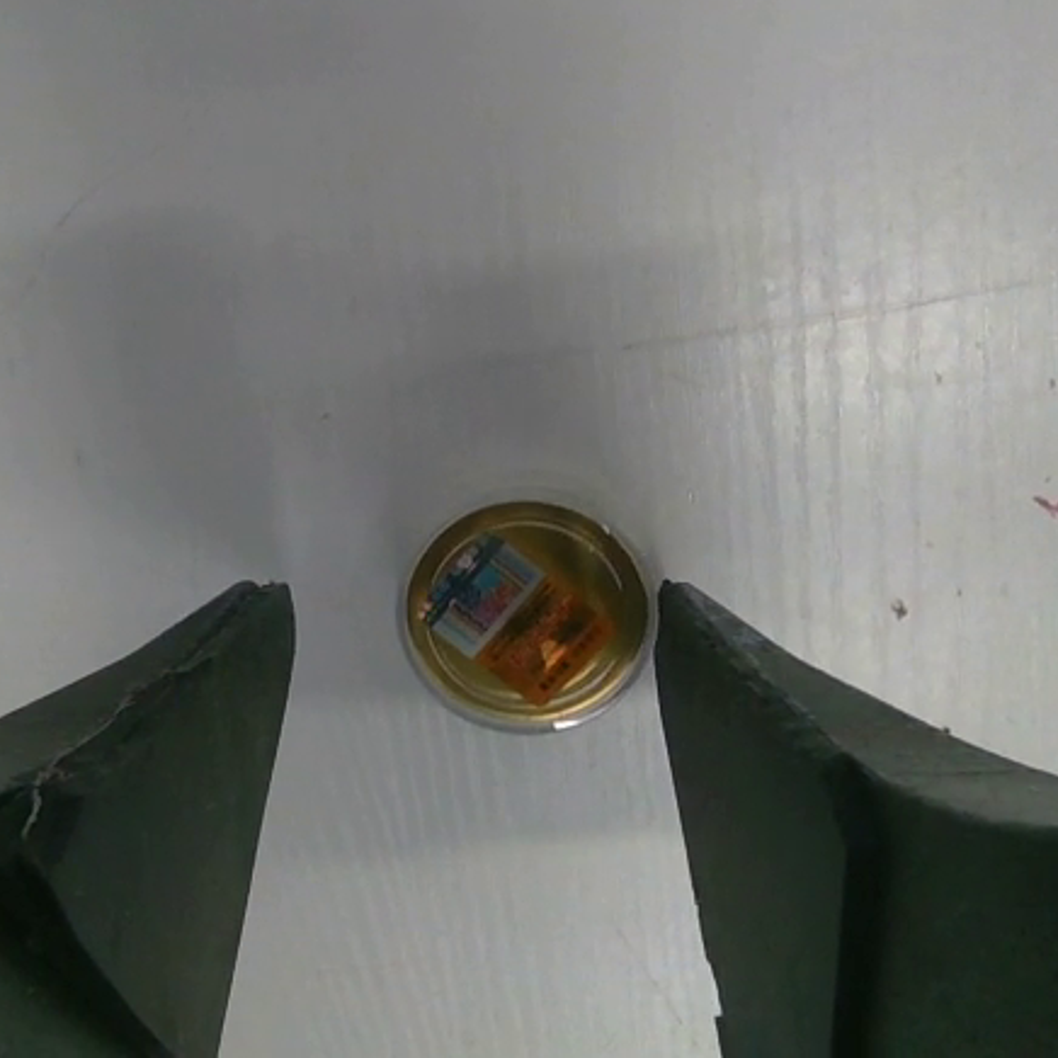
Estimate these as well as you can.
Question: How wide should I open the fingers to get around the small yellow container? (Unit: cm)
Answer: 3.7

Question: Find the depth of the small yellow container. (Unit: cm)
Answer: 14.1

